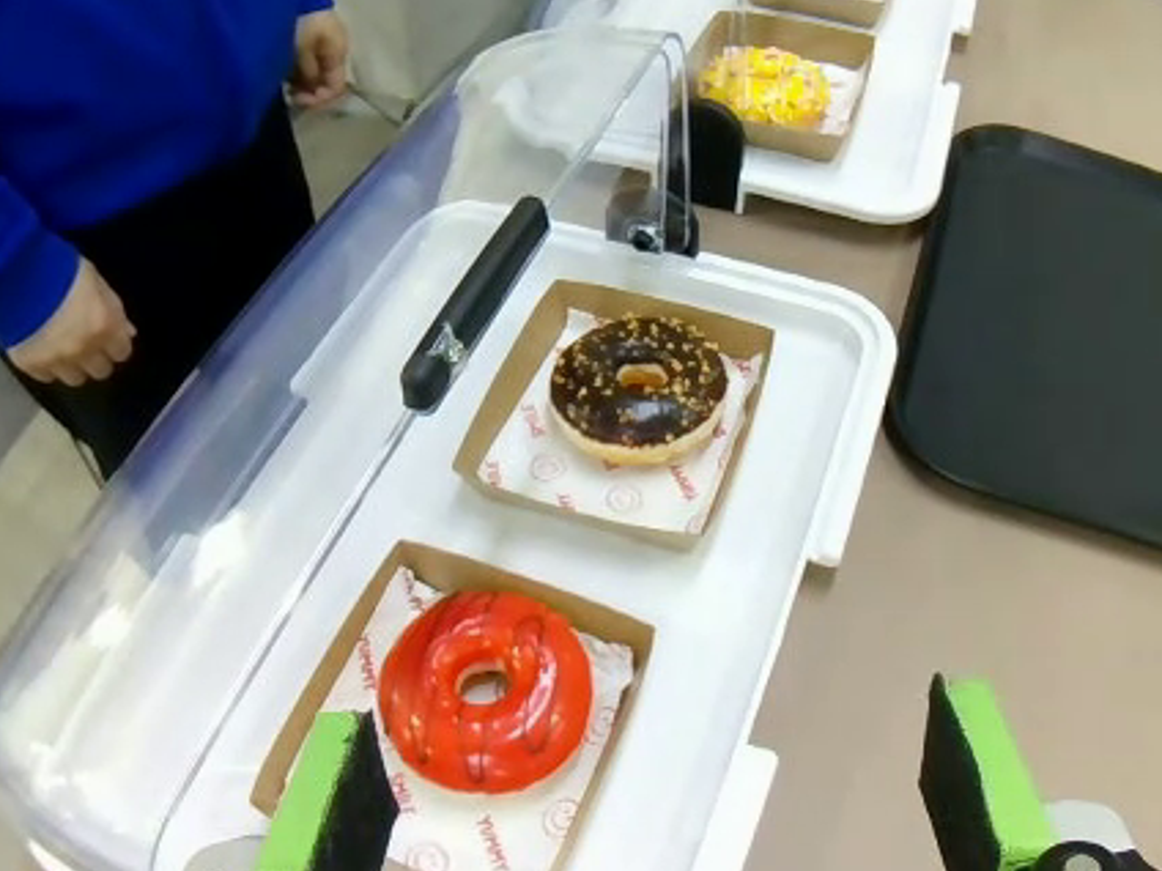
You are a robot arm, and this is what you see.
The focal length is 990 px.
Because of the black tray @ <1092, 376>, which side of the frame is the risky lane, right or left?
Right
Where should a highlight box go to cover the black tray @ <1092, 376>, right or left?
Right
